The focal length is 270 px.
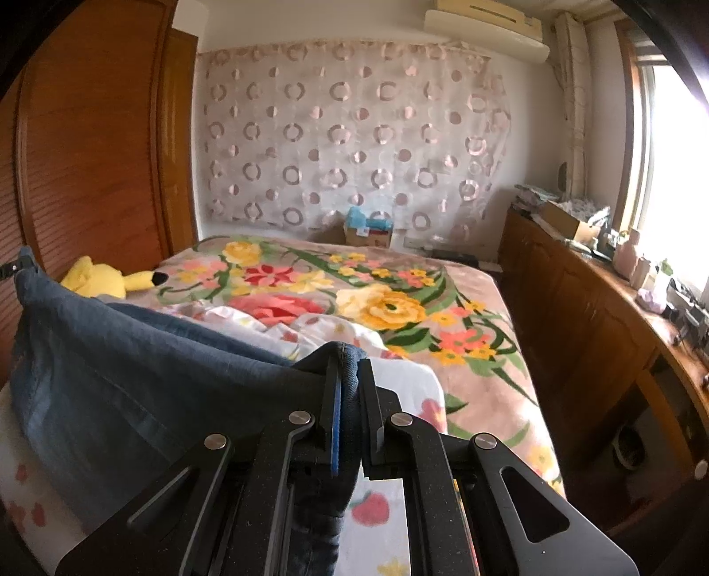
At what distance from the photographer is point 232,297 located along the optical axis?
0.902 meters

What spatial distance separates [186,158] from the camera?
1678 mm

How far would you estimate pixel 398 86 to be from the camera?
4.476ft

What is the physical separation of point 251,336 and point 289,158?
1.704 metres

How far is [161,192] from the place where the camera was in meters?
1.000

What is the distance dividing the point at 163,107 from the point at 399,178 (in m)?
1.496

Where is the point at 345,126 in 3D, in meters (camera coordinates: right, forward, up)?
(-0.010, 1.562, 1.107)

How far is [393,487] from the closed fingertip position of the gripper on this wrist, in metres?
0.157

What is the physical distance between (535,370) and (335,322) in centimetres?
115.3

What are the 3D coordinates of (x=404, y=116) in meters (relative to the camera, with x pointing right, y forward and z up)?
(0.369, 1.472, 1.148)

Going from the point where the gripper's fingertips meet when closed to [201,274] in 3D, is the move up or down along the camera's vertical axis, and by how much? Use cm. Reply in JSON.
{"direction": "up", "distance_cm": 11.6}

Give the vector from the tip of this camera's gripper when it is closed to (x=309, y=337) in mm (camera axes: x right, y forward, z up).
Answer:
(-91, 510, -68)

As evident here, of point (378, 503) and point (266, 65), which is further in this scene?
point (266, 65)

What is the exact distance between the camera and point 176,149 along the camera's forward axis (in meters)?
1.532

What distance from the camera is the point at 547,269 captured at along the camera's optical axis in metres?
1.182

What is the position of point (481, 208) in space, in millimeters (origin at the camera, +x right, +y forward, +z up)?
(932, 1677, 590)

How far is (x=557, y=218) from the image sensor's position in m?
1.136

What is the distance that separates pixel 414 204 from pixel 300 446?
1.884 m

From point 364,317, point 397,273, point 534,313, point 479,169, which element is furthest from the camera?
point 479,169

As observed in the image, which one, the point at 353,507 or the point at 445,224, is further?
the point at 445,224

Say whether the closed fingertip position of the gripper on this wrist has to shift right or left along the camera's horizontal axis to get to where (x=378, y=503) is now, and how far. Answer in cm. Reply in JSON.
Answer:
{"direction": "right", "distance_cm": 2.6}

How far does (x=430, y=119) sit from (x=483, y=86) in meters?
0.482

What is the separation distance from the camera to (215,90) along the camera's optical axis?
1.444 metres

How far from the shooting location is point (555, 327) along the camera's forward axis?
1.068m

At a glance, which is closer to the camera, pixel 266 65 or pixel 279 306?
pixel 279 306

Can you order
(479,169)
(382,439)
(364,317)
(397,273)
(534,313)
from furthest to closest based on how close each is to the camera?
1. (479,169)
2. (534,313)
3. (397,273)
4. (364,317)
5. (382,439)

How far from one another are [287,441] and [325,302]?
34.08 inches
